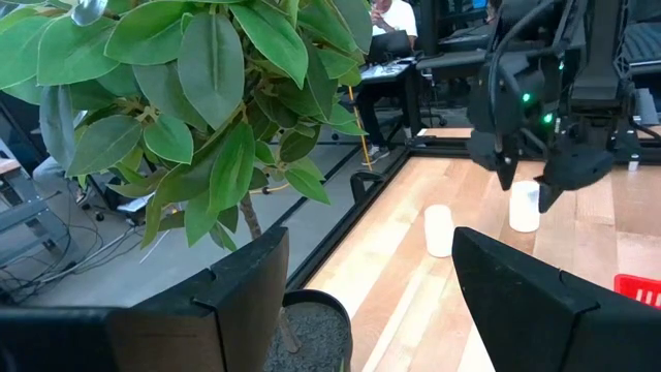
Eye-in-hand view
- Could you check if the surface at (191,128) is closer to the camera than 60 millimeters?
- no
- What's the distance to the surface at (63,52) from the camera position? Reply in plain English.
- The surface at (63,52) sits about 113 millimeters away.
- I'm wondering how far the surface at (380,44) is from the surface at (625,228). Reply in plain English.
- It's about 2468 millimeters.
- The surface at (382,182): less than 300 millimeters from camera?
- no
- how far the surface at (531,197) from the surface at (149,130)
Reply in plain English.
- approx 516 millimeters
- what depth is the surface at (625,228) at
Reply in plain English.
- The camera is 472 millimeters from the surface at (625,228).
- Which has more distance from the camera: the surface at (531,197) or the surface at (149,130)? Reply in plain English.
- My answer is the surface at (531,197).
- Give the depth of the surface at (380,44) relative to the camera. Reply in plain English.
- 2627 millimeters, roughly.
